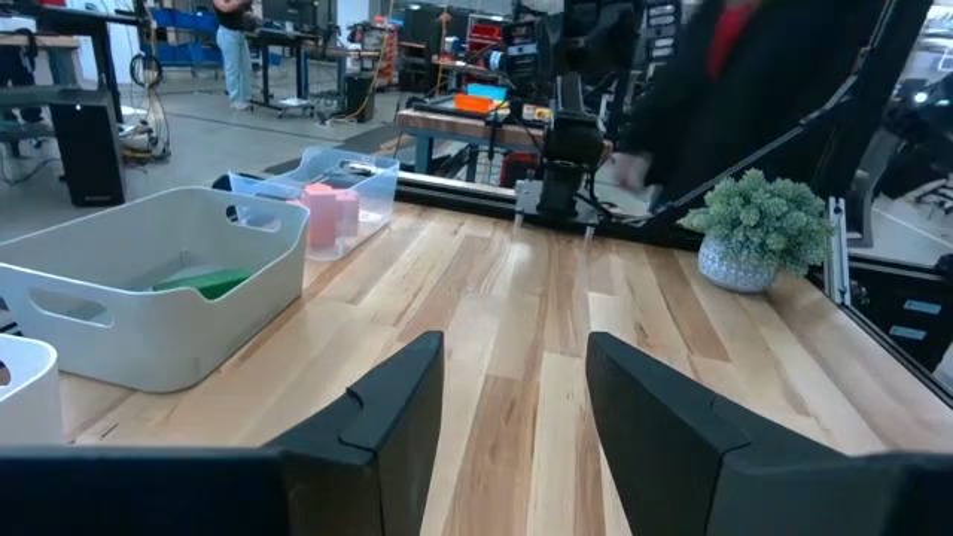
> What distance lies between the green block @ (213, 283) and the tips of the gripper (centimetres)?
36.9 centimetres
